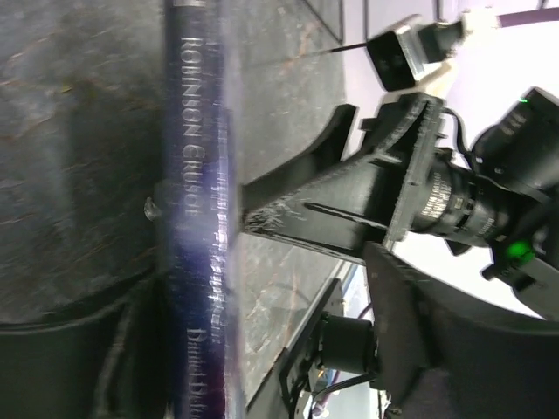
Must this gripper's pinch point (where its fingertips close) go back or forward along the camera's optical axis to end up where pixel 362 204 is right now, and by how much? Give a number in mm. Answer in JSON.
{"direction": "forward", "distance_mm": 48}

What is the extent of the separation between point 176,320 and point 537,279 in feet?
0.807

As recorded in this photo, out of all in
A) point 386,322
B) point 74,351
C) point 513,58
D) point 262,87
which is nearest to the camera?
point 74,351

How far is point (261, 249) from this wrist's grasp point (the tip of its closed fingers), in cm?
15.6

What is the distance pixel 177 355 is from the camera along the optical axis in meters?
0.093

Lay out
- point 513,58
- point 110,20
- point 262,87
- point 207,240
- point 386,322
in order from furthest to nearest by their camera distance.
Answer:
1. point 513,58
2. point 262,87
3. point 110,20
4. point 386,322
5. point 207,240

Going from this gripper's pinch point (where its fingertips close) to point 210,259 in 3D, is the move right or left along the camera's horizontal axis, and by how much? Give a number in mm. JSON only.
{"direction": "left", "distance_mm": 18}

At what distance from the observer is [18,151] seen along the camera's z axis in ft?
0.420

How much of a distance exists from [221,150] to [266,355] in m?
0.267

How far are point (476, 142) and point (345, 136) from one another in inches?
3.63

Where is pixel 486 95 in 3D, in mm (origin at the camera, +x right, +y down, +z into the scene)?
(314, -179, 526)

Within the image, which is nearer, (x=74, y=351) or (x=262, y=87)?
(x=74, y=351)

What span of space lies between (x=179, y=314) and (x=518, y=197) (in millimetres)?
253

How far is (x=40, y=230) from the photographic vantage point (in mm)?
135

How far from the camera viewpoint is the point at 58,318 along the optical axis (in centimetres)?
7.5

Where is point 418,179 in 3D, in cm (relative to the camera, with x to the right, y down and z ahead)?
(7.5, -1.8, 19.1)

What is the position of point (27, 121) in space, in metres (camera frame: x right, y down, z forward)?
(-0.099, -0.034, 0.130)

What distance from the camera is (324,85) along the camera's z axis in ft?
1.517

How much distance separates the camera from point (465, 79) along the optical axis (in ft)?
1.737

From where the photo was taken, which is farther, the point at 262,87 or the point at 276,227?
the point at 262,87

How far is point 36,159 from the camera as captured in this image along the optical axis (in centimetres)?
13.4

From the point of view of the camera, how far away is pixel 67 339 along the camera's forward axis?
0.061m

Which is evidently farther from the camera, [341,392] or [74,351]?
[341,392]

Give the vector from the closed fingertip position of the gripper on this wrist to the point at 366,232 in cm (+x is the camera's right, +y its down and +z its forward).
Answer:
(5.0, -0.6, 5.2)

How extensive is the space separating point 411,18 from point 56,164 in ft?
0.712

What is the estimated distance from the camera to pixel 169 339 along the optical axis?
3.71 inches

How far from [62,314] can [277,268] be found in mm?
261
